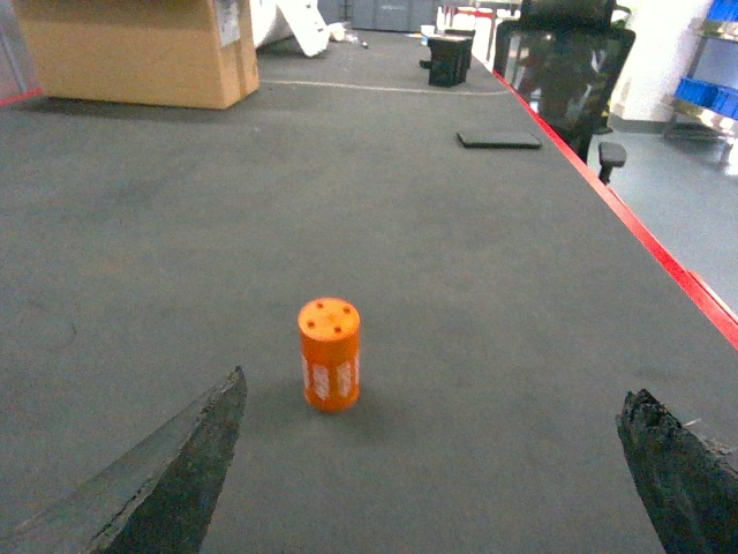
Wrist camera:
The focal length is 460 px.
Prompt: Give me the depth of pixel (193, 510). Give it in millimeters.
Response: 80

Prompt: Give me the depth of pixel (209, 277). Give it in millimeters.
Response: 520

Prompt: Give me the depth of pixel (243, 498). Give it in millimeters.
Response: 308

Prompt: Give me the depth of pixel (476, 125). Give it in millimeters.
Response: 1101

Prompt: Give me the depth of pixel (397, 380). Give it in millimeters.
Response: 400

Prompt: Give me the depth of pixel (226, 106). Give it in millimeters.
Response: 1106

